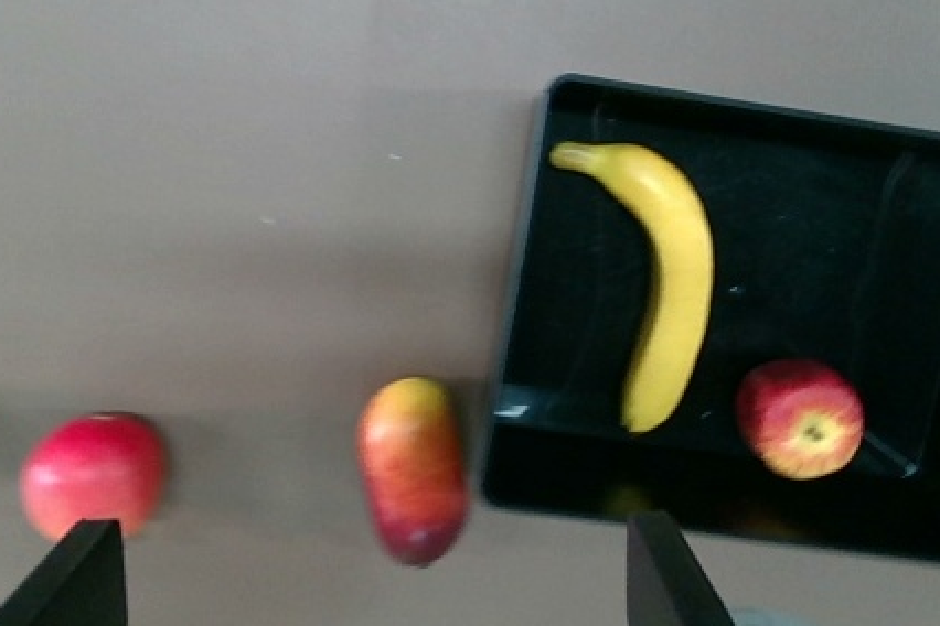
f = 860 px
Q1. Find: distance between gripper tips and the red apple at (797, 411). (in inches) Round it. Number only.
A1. 16

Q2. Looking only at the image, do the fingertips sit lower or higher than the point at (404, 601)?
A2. higher

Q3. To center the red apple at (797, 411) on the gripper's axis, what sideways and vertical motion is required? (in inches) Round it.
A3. right: 9, then down: 3

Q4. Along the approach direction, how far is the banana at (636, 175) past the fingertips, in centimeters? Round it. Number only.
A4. 34

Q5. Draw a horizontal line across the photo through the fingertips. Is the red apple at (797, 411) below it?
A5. no

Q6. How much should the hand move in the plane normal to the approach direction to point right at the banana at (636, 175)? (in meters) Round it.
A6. right: 0.13, then up: 0.05

